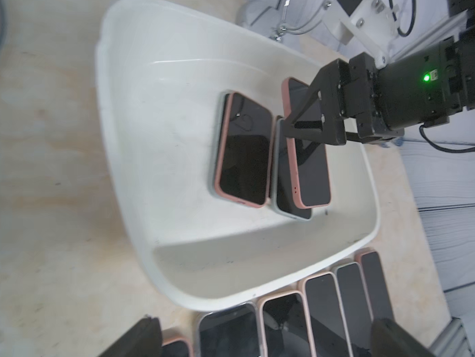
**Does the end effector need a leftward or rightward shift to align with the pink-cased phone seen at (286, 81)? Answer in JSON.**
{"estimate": "right"}

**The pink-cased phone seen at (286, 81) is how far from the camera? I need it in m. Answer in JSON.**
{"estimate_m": 0.261}

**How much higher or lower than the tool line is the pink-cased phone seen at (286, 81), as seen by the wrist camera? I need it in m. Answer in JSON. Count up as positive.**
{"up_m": 0.076}

